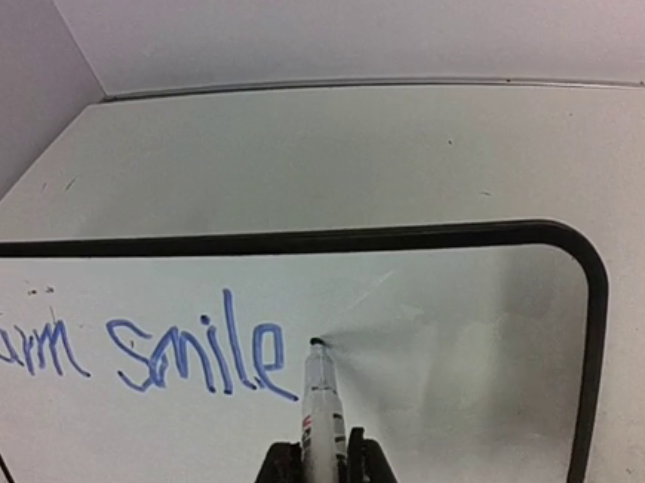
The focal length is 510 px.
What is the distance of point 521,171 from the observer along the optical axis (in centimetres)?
40.8

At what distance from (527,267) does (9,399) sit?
241mm

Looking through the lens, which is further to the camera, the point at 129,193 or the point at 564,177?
the point at 129,193

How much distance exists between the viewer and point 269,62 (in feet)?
2.154

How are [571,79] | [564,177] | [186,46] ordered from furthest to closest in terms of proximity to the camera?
[186,46] → [571,79] → [564,177]

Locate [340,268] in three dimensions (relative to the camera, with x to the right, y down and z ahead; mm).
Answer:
(5, 8, 146)

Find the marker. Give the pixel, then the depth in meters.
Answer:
(322, 443), 0.093 meters

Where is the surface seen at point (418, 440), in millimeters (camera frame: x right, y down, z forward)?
(31, 65, 156)

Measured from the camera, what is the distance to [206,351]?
16.8cm

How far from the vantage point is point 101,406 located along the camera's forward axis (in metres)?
0.194

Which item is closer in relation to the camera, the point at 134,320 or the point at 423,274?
the point at 423,274

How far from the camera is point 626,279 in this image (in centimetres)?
31.1

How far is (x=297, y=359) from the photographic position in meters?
0.158

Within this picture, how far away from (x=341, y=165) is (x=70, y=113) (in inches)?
22.36

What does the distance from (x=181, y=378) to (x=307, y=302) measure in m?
0.060

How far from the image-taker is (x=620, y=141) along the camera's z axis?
394 millimetres

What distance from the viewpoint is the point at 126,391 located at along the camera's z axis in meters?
0.186

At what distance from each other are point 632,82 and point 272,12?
1.432 feet
